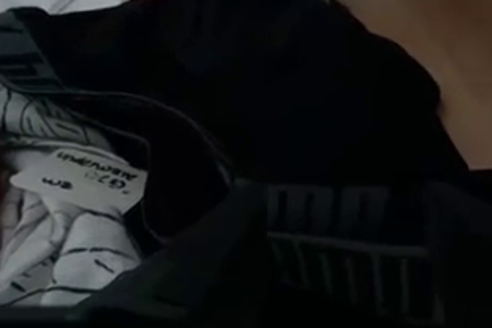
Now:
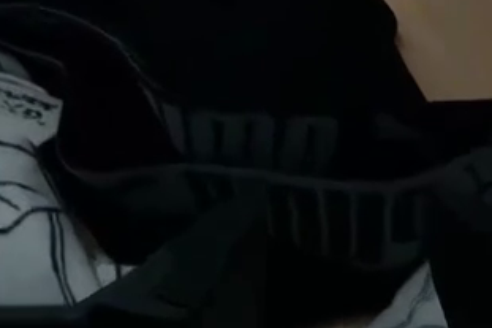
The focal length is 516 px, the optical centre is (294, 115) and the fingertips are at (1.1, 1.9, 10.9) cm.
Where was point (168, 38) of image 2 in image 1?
[237, 118]
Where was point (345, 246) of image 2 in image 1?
[397, 304]
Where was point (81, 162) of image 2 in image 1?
[163, 229]
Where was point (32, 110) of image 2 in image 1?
[117, 180]
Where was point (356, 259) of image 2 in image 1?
[407, 315]
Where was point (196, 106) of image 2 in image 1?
[265, 179]
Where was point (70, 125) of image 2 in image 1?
[154, 196]
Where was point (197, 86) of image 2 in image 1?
[265, 160]
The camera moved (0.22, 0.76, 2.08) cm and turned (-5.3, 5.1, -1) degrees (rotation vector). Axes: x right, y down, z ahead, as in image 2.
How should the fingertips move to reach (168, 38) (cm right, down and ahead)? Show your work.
Match in image 1: (237, 118)
Lens distortion: small
With the camera's turn undone = (237, 118) rotated by (5.3, -5.1, 1) degrees = (190, 68)
Disparity in y = 68 − 38 = 30 px
Pixels from centre = 68 − 115 = -47 px
Depth = (focal length × move down − pixels from centre × move ahead) ÷ disparity = (516 × 0.76 − (-47) × 2.08) ÷ 30 = (392.16 − (-97.76)) ÷ 30 = 489.92 ÷ 30 = 16.3 cm
Right of the camera = (x − centre x) × depth ÷ focal length = (168 − 294) × 16.3 ÷ 516 = -4.0 cm
Down from the camera = (y − centre y) × depth ÷ focal length = (38 − 115) × 16.3 ÷ 516 = -2.4 cm
From the fingertips = (right, down, depth) − fingertips = (-4.0, -2.4, 16.3) − (1.1, 1.9, 10.9) = (-5.1, -4.3, 5.4) cm
Between the fingers? no
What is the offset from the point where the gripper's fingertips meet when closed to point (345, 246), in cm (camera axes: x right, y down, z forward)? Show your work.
Match in image 1: (397, 304)
Lens distortion: small
With the camera's turn undone = (397, 304) rotated by (5.3, -5.1, 1) degrees = (345, 251)
Disparity in y = 251 − 246 = 5 px, too small to triangulate
Estimated depth ≈ 13.7 cm
Right of the camera = (x − centre x) × depth ÷ focal length = (345 − 294) × 13.7 ÷ 516 = 1.4 cm
Down from the camera = (y − centre y) × depth ÷ focal length = (246 − 115) × 13.7 ÷ 516 = 3.5 cm
From the fingertips = (right, down, depth) − fingertips = (1.4, 3.5, 13.7) − (1.1, 1.9, 10.9) = (0.3, 1.6, 2.8) cm
Between the fingers? no
